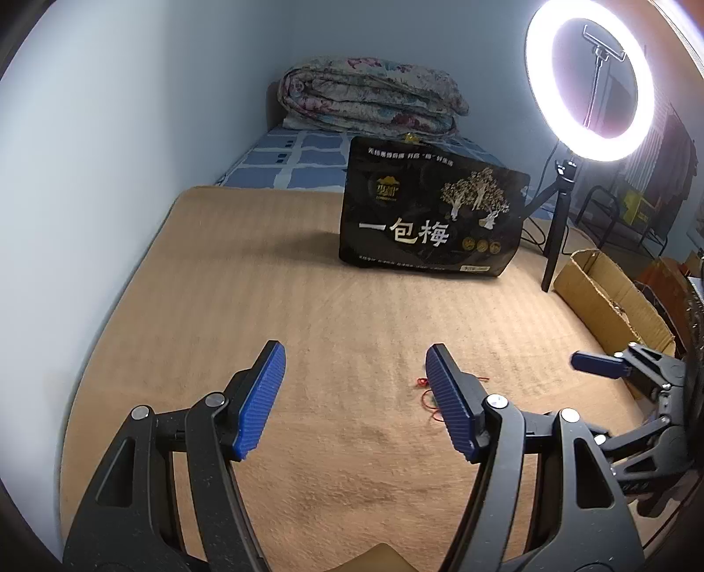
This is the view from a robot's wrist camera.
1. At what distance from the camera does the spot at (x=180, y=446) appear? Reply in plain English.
0.057 m, roughly.
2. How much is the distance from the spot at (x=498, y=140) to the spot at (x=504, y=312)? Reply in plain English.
They're about 1.613 m apart.
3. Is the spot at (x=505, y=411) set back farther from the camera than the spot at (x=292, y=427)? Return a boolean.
False
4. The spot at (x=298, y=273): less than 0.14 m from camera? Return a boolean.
False
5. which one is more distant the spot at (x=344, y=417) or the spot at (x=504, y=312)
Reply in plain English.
The spot at (x=504, y=312), I'd say.
